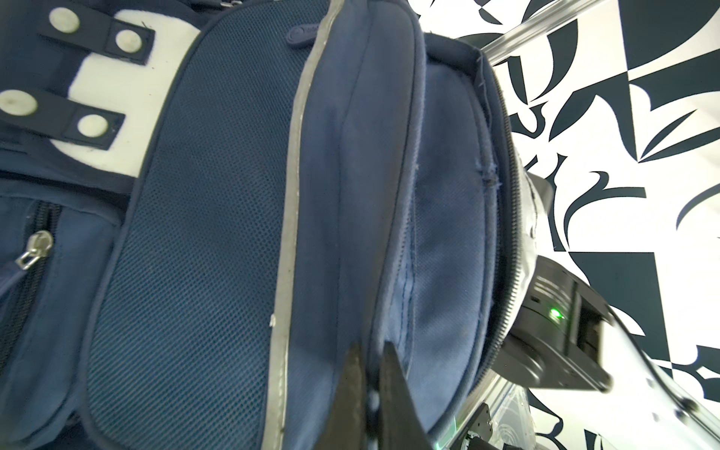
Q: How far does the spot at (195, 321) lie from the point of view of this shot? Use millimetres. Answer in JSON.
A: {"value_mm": 118}
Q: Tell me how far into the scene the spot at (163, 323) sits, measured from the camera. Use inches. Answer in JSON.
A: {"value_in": 4.6}
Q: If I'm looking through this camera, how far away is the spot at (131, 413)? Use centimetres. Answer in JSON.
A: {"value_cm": 11.1}
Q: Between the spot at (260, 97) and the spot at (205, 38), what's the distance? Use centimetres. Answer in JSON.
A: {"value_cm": 5.4}
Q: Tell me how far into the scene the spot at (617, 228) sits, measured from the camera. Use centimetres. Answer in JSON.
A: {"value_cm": 51.7}
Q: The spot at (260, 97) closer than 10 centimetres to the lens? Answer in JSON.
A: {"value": false}
